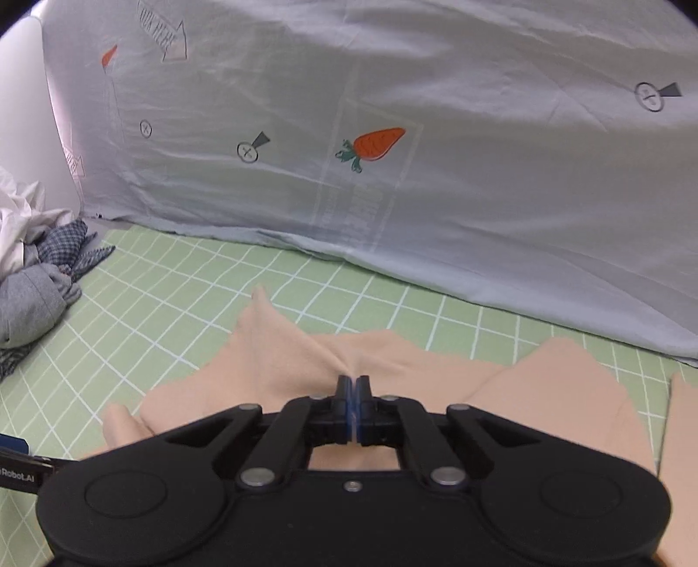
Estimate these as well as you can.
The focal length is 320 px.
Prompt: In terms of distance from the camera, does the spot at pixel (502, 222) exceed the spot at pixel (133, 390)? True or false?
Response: true

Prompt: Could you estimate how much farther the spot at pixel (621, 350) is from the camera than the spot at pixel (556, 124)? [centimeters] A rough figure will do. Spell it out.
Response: four centimetres

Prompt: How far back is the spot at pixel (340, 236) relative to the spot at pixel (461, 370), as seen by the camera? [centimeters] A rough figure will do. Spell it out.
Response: twelve centimetres

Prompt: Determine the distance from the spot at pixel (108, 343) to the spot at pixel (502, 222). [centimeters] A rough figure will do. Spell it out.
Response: forty-one centimetres

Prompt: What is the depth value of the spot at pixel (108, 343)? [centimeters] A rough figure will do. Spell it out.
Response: twenty-six centimetres

